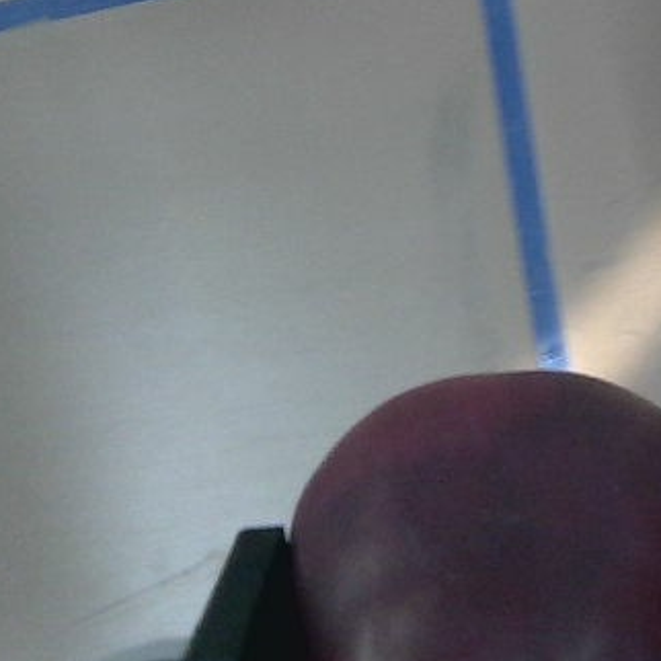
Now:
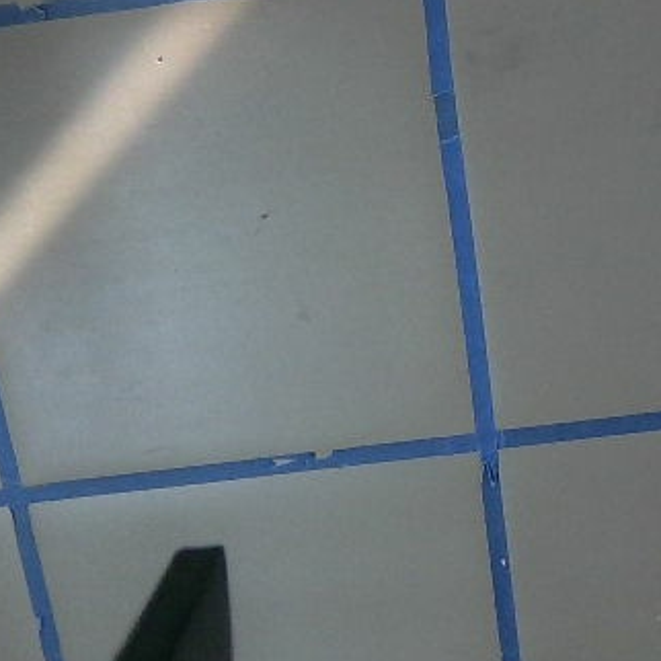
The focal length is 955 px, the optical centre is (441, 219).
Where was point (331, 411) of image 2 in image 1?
out of view
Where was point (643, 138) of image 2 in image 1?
out of view
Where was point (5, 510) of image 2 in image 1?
out of view
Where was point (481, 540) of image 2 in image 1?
out of view
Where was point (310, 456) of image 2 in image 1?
out of view
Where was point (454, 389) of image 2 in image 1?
out of view
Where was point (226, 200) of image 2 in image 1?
out of view
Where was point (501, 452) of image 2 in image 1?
out of view
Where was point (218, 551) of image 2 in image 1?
on the gripper
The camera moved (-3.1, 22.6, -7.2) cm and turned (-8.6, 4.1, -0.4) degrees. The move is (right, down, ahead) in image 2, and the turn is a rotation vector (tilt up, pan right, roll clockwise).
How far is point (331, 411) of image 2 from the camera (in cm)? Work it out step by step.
Match in image 1: out of view, so can't triangulate
Depth by eye ≈ 48.3 cm
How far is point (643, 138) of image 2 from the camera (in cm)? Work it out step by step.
Match in image 1: out of view, so can't triangulate
Depth by eye ≈ 45.1 cm
